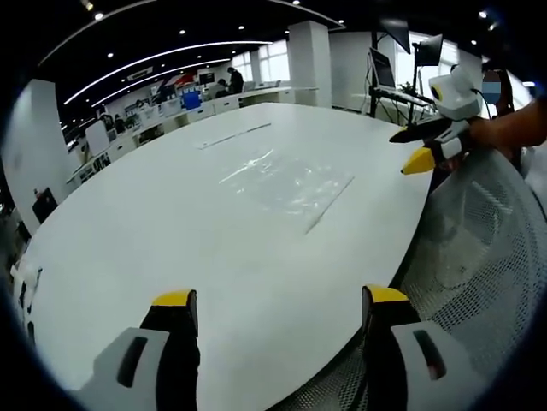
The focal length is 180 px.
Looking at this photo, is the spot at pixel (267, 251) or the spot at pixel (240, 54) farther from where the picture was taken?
the spot at pixel (240, 54)
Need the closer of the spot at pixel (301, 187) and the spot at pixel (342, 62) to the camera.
the spot at pixel (301, 187)
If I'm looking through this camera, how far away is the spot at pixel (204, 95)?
10.9 feet
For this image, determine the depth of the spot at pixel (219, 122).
2.7 feet
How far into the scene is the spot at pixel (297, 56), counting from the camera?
12.0 feet
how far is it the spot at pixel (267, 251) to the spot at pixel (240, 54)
25.1 feet
